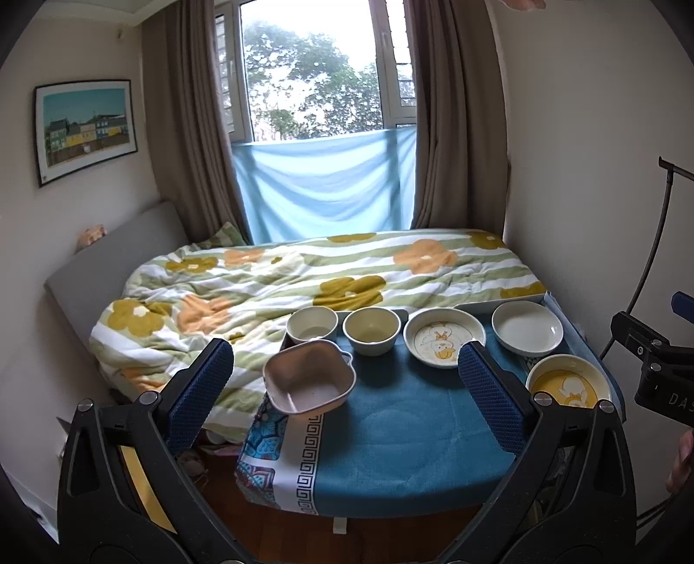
Compute the depth of the spot at x=448, y=126 in camera coordinates. Give it in metres. Answer in a sentence. The camera is separated from the spot at x=448, y=126 by 1.33 m.
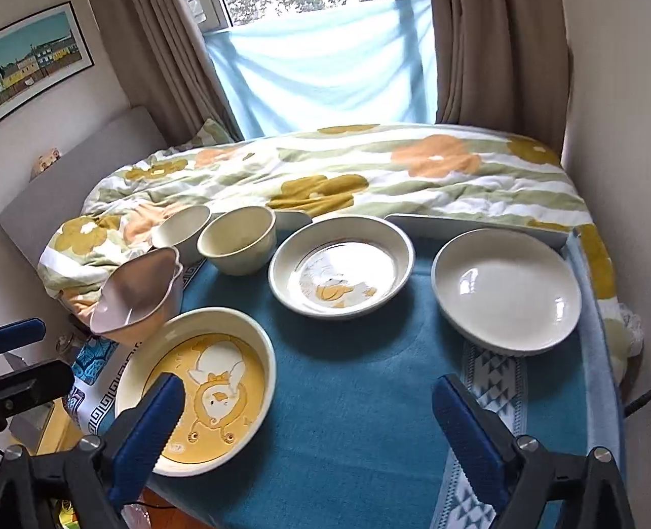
Compute the depth of the spot at x=114, y=154 in camera coordinates. Give it in metres. Answer in a sentence. The camera is separated from the spot at x=114, y=154 by 1.27 m.
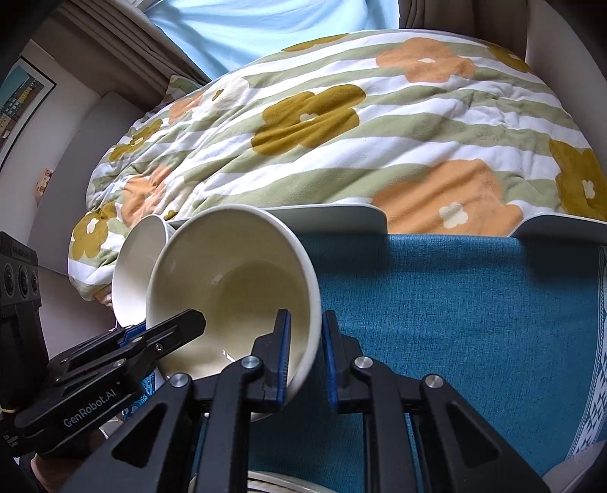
Compute the depth of the spot at x=242, y=105 in camera coordinates. Give it in metres. Answer in a sentence. The camera is separated from the spot at x=242, y=105 by 0.60 m.
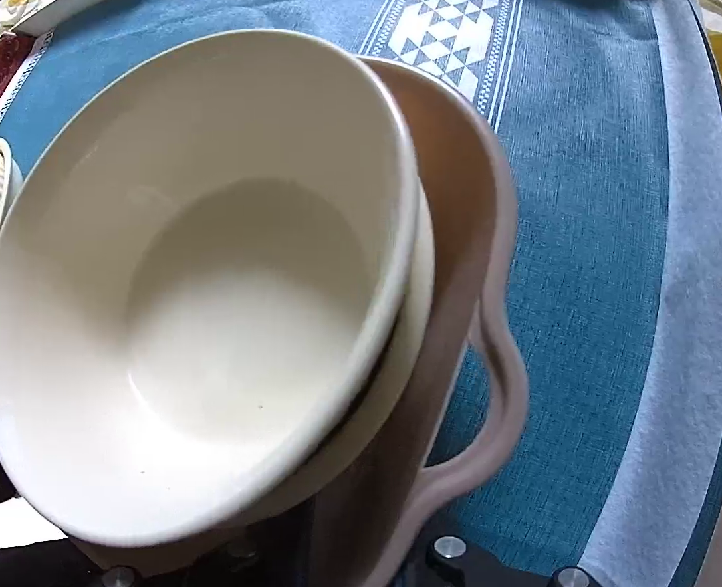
Compute the depth of the spot at x=598, y=361 in camera coordinates. Give it in metres. Answer in a sentence. The camera is separated from the spot at x=598, y=361 by 0.12 m.
